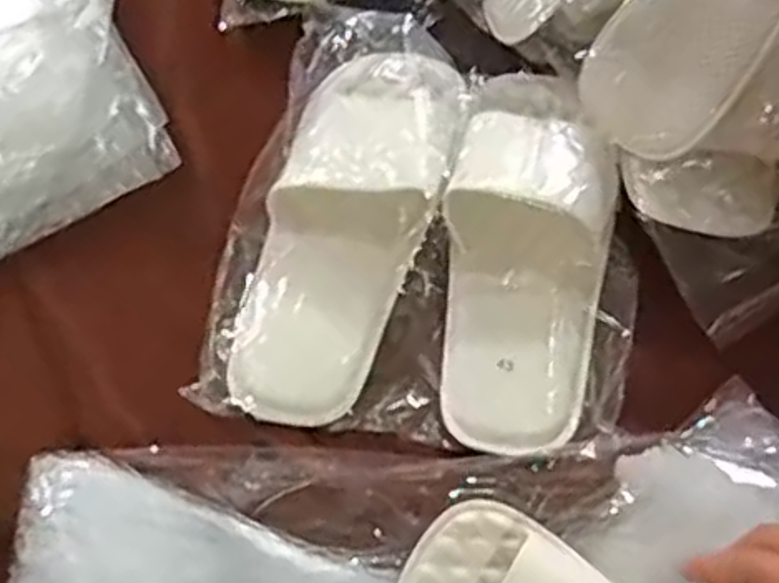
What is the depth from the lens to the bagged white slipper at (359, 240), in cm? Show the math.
Opposite edges: (413, 51), (260, 420)
Real size across the view ≈ 26.0 cm
Size in pixels = √((413 − 260)² + (420 − 51)²) = 399 px
Focal length ≈ 970 px
Distance = focal length × real size / size in pixels = 970 × 26.0 / 399 = 63.2 cm
